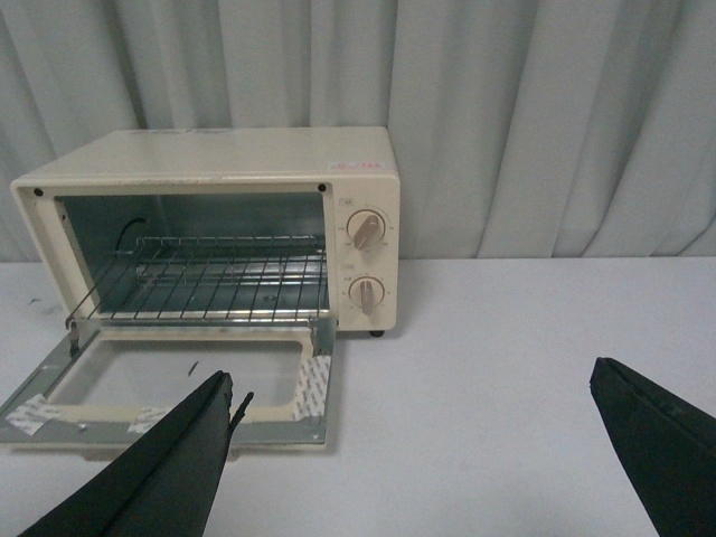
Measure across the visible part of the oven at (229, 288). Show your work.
Actual size ≈ 34.8 cm
Edges: (57, 288), (396, 288)
Size in the image = 396 − 57 = 339 px
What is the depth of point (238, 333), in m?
0.471
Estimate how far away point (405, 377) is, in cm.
47.6
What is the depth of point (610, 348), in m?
0.520
